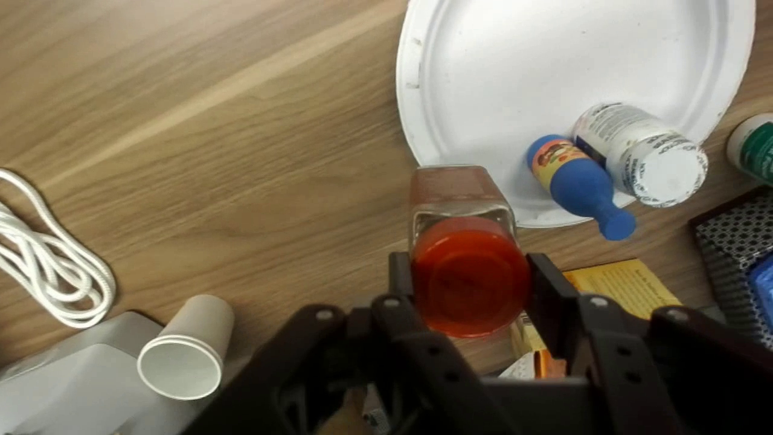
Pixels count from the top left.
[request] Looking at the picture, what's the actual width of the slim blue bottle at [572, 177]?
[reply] about 31 mm
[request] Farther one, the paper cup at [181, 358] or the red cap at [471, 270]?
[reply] the paper cup
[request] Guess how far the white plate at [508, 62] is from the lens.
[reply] about 294 mm
